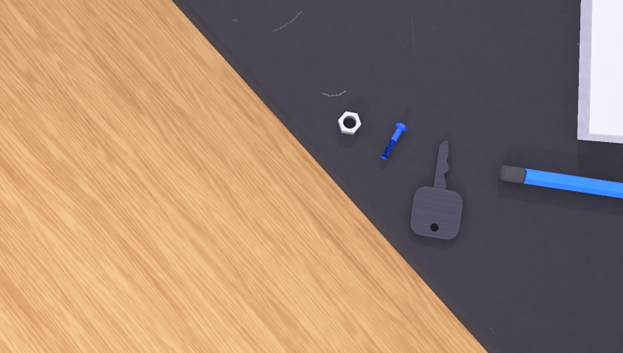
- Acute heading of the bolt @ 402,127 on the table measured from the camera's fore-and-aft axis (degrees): 29
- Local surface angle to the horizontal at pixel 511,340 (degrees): 0
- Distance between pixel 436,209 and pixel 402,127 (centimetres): 4.2
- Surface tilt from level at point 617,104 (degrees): 0
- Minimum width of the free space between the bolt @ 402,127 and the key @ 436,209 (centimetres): 1.8
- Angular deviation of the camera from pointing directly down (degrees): 8
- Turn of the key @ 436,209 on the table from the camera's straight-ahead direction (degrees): 8
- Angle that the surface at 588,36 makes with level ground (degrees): 89
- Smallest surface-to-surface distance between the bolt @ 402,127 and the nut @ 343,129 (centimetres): 1.5
